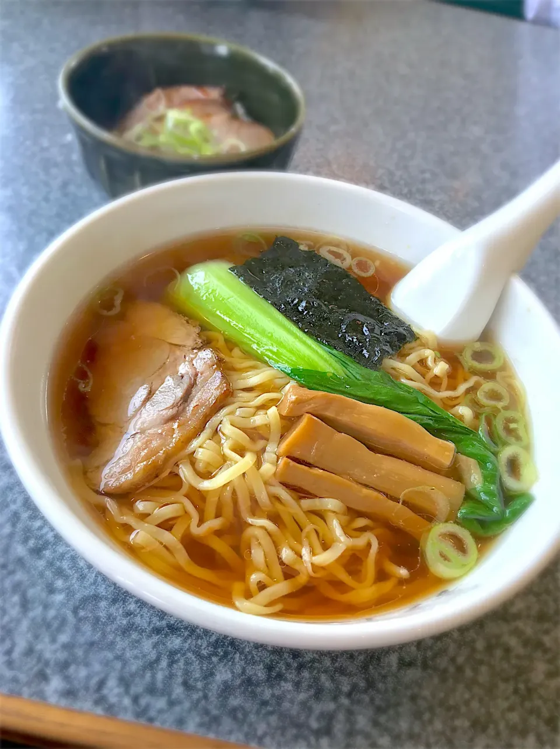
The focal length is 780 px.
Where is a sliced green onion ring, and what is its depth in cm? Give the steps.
Location: (449, 550)
Opposite edges: (436, 523), (462, 574)
Size in pixels = √((462 - 436)² + (574 - 523)²) = 57 px
Physical size ≈ 2.0 cm
Depth = focal length · physical size / size in pixels = 780 · 2.0 / 57 = 27.4 cm
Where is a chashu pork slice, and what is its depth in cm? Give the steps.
Location: (149, 396)
Opposite edges: (119, 494), (174, 312)
Size in pixels = √((174 - 119)² + (494 - 312)²) = 190 px
Physical size ≈ 7.1 cm
Depth = focal length · physical size / size in pixels = 780 · 7.1 / 190 = 29.1 cm
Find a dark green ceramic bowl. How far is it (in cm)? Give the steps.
Location: (173, 64)
Opposite edges: (63, 105), (303, 103)
Size in pixels = √((303 - 63)² + (105 - 103)²) = 240 px
Physical size ≈ 11.7 cm
Depth = focal length · physical size / size in pixels = 780 · 11.7 / 240 = 38.0 cm
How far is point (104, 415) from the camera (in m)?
0.29
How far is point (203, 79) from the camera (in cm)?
40.8
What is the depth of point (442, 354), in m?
0.33
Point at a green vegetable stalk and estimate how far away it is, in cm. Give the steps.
Location: (338, 378)
Opposite edges: (185, 272), (524, 506)
Size in pixels = √((524 - 185)² + (506 - 272)²) = 412 px
Physical size ≈ 16.0 cm
Depth = focal length · physical size / size in pixels = 780 · 16.0 / 412 = 30.3 cm
